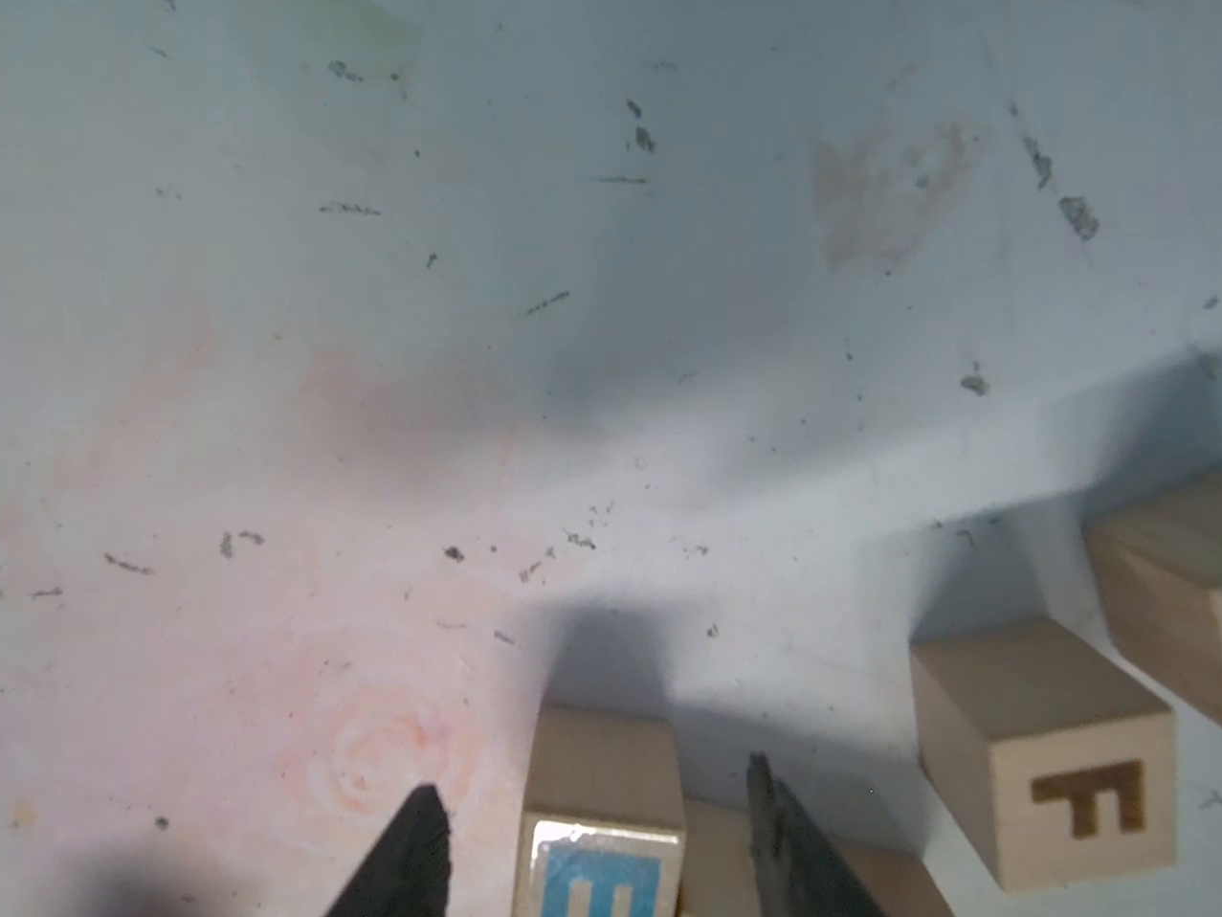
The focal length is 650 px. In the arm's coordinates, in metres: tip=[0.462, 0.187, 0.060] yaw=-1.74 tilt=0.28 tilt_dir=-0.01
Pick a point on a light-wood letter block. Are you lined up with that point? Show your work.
Light-wood letter block: at (603, 789)
Spot straight below the gripper: (593, 648)
Gap right in the image: about 0.003 m
Gap up in the image: about -0.016 m
Image right, in the arm's axes = (cos(yaw), sin(yaw)) = (cos(-1.74), sin(-1.74)) = (-0.168, -0.986)
Image up, in the arm's axes = (-sin(yaw), cos(yaw)) = (0.986, -0.168)
Move = gap right * image right + gap up * image up = 0.003 * (-0.168, -0.986) + (-0.016) * (0.986, -0.168) = (-0.016, 0.000) m
New position = tip + move = (0.462, 0.187) + (-0.016, 0.000) = (0.446, 0.187) m
Distance to move = sqrt((-0.016)^2 + 0.000^2) = 0.016 m
Lined up (within 0.02 m)? 0.016 < 0.02, so yes
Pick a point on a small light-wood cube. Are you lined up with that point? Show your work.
Small light-wood cube: at (1043, 728)
Spot straight below the gripper: (593, 648)
Gap right in the image: about 0.077 m
Gap up in the image: about 0.003 m
Image right, in the arm's axes = (cos(yaw), sin(yaw)) = (cos(-1.74), sin(-1.74)) = (-0.168, -0.986)
Image up, in the arm's axes = (-sin(yaw), cos(yaw)) = (0.986, -0.168)
Move = gap right * image right + gap up * image up = 0.077 * (-0.168, -0.986) + 0.003 * (0.986, -0.168) = (-0.010, -0.076) m
New position = tip + move = (0.462, 0.187) + (-0.010, -0.076) = (0.452, 0.111) m
Distance to move = sqrt((-0.010)^2 + (-0.076)^2) = 0.077 m
Lined up (within 0.02 m)? 0.077 >= 0.02, so no
